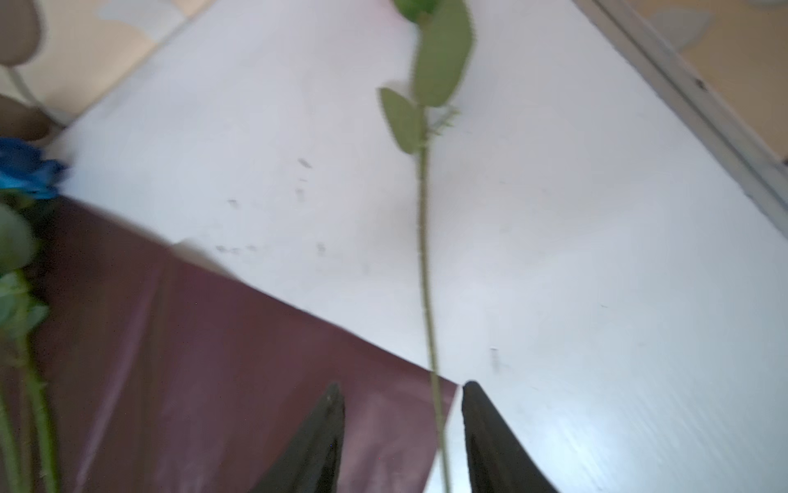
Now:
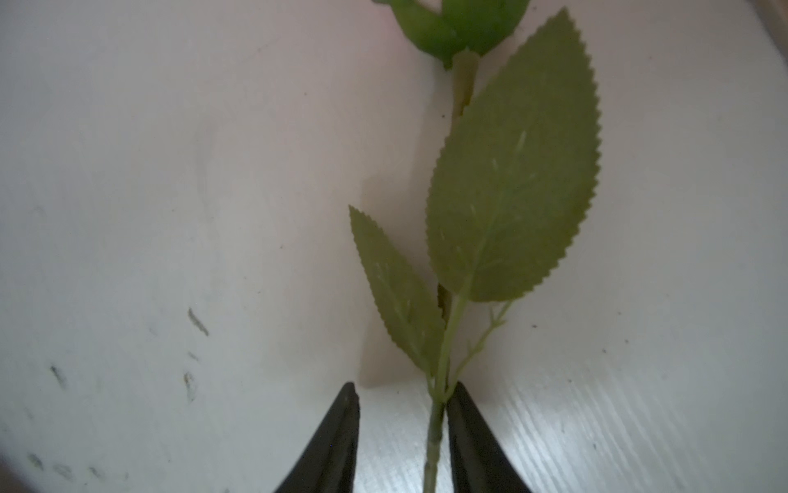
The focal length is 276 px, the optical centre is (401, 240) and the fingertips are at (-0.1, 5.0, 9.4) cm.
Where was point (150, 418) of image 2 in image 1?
[281, 214]
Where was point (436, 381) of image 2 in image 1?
[415, 148]
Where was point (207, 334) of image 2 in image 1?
[310, 168]
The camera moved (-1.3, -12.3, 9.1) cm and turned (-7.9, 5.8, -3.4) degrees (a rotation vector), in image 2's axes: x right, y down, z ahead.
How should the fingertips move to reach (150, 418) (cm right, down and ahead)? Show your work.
Same point in image 1: (281, 214)
Lens distortion: small
Corrected for the turn = (281, 214) rotated by (7.9, -5.8, 3.4) degrees = (246, 164)
Shift in y = 164 - 418 = -254 px
Pixels from centre = 164 - 240 = -76 px
Depth = (focal length * move down - pixels from centre * move ahead) / shift = (276 * (-12.3) - (-76) * 9.1) / (-254) = (-3394.8 - (-691.6)) / (-254) = -2703.2 / (-254) = 10.6 cm
Right of the camera ~ -9.7 cm
Down from the camera ~ 6.4 cm
Offset = (right, down, depth) - fingertips = (-9.7, 6.4, 10.6) - (-0.1, 5.0, 9.4) = (-9.6, 1.4, 1.2) cm
Is that point where the fingertips would close? no
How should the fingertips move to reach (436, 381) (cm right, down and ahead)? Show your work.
Same point in image 1: (415, 148)
Lens distortion: small
Corrected for the turn = (415, 148) rotated by (7.9, -5.8, 3.4) degrees = (394, 104)
Shift in y = 104 - 381 = -277 px
Pixels from centre = 104 - 240 = -136 px
Depth = (focal length * move down - pixels from centre * move ahead) / shift = (276 * (-12.3) - (-136) * 9.1) / (-277) = (-3394.8 - (-1237.6)) / (-277) = -2157.2 / (-277) = 7.8 cm
Right of the camera ~ 1.0 cm
Down from the camera ~ 3.7 cm
Offset = (right, down, depth) - fingertips = (1.0, 3.7, 7.8) - (-0.1, 5.0, 9.4) = (1.1, -1.3, -1.6) cm
Is that point where the fingertips would close? no
